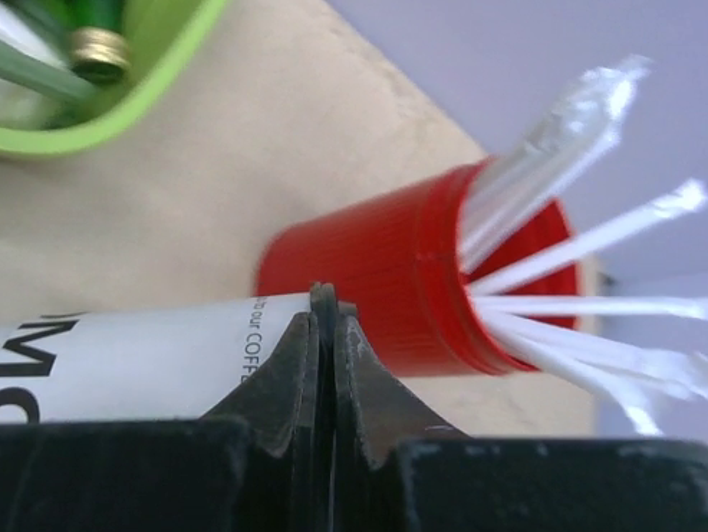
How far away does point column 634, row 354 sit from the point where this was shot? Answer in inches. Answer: 9.9 inches
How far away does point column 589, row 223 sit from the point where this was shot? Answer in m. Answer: 0.628 metres
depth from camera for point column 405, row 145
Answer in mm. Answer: 468 millimetres
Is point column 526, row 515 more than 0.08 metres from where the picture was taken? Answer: no
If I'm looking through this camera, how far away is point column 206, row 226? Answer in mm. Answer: 330 millimetres
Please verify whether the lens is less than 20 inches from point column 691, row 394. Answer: yes
